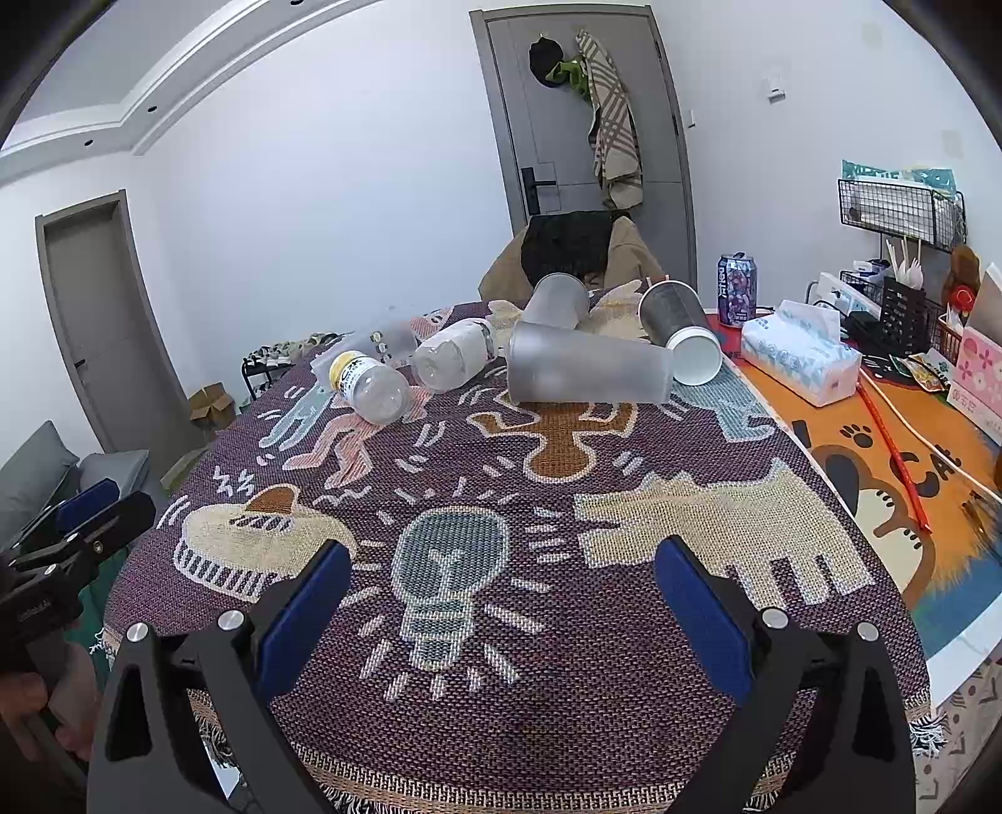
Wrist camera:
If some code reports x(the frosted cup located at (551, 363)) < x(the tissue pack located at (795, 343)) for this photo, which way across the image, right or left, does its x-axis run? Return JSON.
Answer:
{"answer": "right"}
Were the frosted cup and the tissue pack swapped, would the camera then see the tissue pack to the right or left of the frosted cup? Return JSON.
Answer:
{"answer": "left"}
